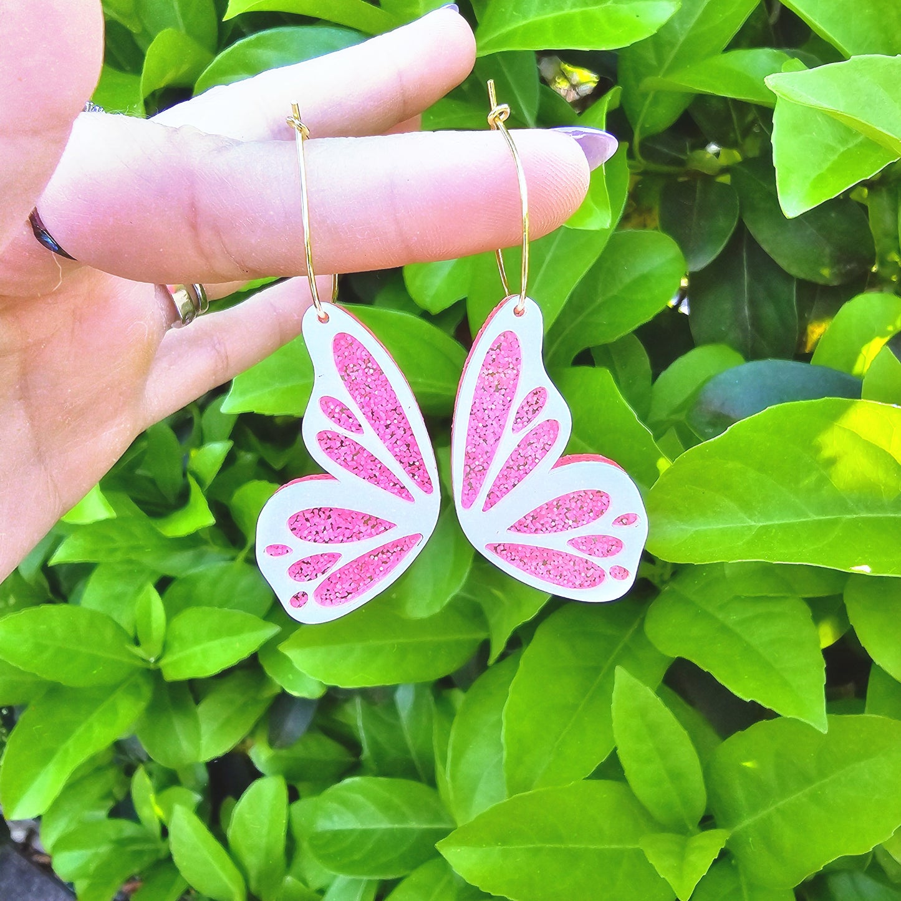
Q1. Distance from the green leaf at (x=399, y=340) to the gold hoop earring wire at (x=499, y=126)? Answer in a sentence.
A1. From the gold hoop earring wire at (x=499, y=126) to the green leaf at (x=399, y=340) it is 3.6 centimeters.

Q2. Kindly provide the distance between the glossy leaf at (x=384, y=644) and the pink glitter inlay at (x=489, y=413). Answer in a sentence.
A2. From the glossy leaf at (x=384, y=644) to the pink glitter inlay at (x=489, y=413) it is 4.3 centimeters.

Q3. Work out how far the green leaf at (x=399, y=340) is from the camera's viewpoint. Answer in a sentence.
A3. From the lens, the green leaf at (x=399, y=340) is about 16.7 centimeters away.

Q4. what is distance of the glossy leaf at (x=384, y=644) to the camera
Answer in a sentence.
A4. In this image, the depth of the glossy leaf at (x=384, y=644) is roughly 17.1 centimeters.

